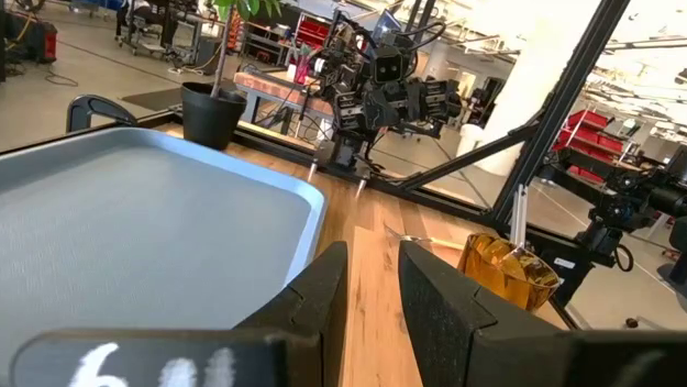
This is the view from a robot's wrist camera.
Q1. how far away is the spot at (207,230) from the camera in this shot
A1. About 42.1 cm.

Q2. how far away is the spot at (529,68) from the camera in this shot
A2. About 356.8 cm.

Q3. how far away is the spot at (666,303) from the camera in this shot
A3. About 321.6 cm.

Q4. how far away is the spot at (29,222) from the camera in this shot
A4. About 33.6 cm.

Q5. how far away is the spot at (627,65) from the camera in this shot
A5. About 409.1 cm.

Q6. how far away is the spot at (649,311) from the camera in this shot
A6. About 296.0 cm.

